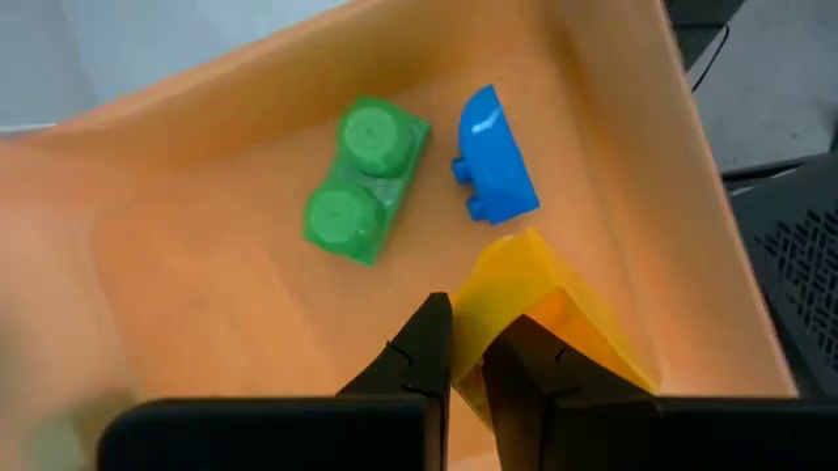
Would a coin placed midway between the green block near (364,185) and the blue block near (496,156) be on the left of the blue block near (496,156) in the photo?
yes
Once the image is turned upside down by a half-turn rotation, is the green block near (364,185) on the left or right of the blue block near (496,156)?
right
